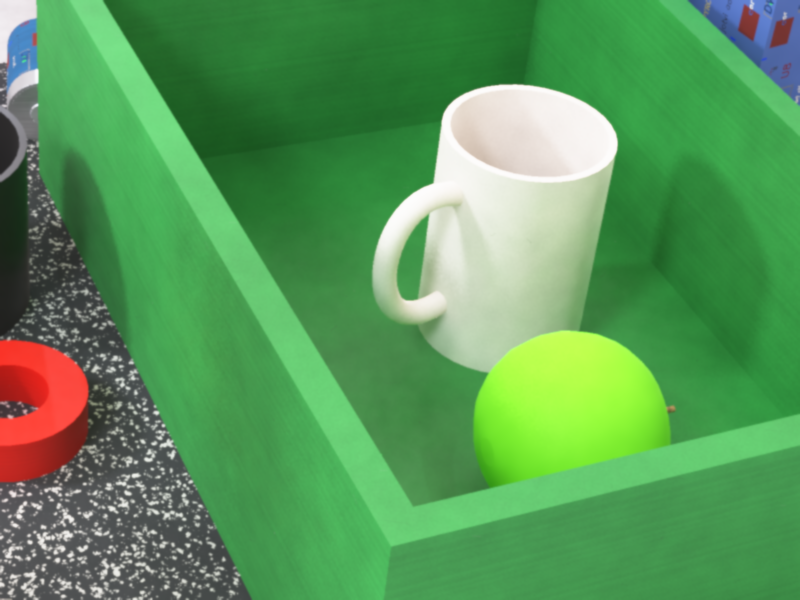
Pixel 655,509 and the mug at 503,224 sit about 19 centimeters from each other.
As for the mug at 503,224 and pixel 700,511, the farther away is the mug at 503,224.
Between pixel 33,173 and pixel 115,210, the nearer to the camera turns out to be pixel 115,210.
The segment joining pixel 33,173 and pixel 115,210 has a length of 13 centimeters.
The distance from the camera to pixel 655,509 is 59 centimeters.
